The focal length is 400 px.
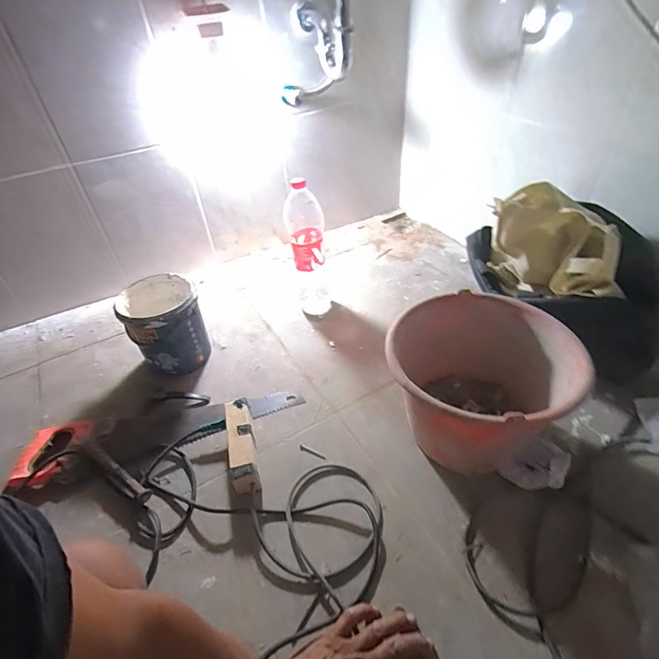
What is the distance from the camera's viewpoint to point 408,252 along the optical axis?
119.7 centimetres

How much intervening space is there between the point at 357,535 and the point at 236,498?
0.675ft

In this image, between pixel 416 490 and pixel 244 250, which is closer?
pixel 416 490

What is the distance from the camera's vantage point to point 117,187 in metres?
0.97

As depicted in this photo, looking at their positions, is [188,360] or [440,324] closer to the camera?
[440,324]

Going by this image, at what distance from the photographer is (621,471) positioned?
2.112 ft

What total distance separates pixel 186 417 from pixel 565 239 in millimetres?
791

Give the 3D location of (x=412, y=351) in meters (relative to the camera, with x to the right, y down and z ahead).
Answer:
(0.157, 0.042, 0.750)

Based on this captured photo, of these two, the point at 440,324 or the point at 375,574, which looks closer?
the point at 375,574

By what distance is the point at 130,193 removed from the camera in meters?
0.99

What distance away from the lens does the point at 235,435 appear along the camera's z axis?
670 mm

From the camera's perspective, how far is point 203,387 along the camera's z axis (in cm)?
82.2

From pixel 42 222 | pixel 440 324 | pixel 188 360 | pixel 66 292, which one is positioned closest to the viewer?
pixel 440 324

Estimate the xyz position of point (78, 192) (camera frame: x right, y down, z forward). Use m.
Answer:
(-0.595, -0.325, 0.942)

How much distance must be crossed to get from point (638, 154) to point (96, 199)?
1.19 m

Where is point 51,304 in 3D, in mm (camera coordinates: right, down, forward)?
(-812, -73, 1161)

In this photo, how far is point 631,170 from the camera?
76.2 centimetres

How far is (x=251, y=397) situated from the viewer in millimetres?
809

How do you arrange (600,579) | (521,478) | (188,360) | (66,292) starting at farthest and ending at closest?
(66,292), (188,360), (521,478), (600,579)

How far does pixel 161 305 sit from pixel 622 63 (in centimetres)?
101.8

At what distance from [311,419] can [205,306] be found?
0.46 meters

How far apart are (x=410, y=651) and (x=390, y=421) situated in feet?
1.15

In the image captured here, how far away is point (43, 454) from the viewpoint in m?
0.71
